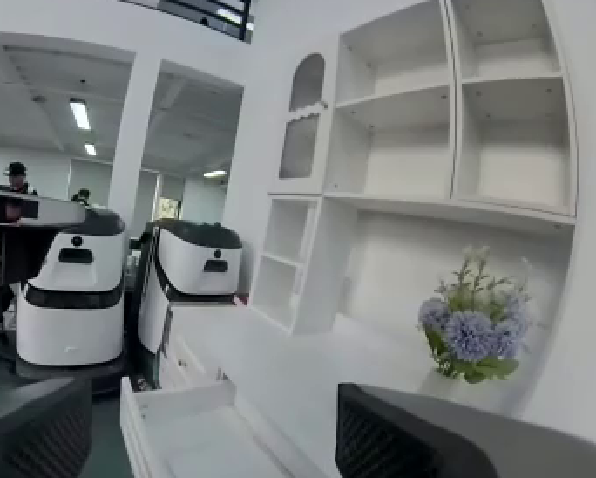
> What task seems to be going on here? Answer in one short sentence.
The robot seems to be opening or closing a drawer of the white desk.
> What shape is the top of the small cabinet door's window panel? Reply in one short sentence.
The top of the window panel is a rounded arch.
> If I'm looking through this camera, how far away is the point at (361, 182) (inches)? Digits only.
42.8
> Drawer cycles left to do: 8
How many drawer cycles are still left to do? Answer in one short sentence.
There are 8 drawer cycles left to do.
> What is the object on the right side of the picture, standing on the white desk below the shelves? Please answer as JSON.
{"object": "vase of flowers"}
